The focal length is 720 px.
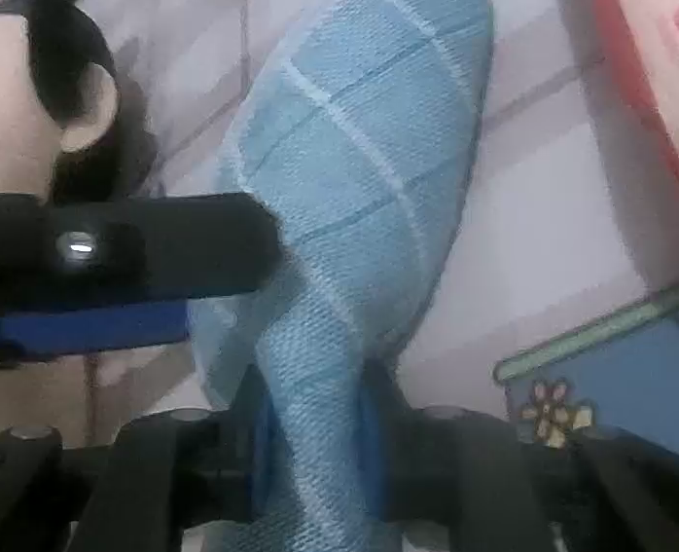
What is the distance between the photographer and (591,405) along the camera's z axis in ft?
0.511

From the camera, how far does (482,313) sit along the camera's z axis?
191 mm

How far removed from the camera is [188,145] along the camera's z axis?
31.9cm

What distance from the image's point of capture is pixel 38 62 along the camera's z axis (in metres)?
0.260

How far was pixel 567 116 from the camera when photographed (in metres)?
0.187

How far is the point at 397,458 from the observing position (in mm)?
97

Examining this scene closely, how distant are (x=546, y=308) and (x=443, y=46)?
0.070 meters

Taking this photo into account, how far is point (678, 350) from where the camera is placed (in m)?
0.144

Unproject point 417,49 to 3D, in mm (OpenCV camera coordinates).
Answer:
(19, -54, 169)

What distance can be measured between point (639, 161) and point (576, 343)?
1.87 inches

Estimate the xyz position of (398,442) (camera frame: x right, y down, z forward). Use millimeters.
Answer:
(8, 23, 100)

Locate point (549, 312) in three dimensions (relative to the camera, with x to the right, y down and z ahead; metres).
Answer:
(0.052, 0.010, 0.176)

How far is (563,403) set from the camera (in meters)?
0.161

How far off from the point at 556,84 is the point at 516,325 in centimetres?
6.8

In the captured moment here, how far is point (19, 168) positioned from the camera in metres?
0.261

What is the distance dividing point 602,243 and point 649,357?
0.109ft
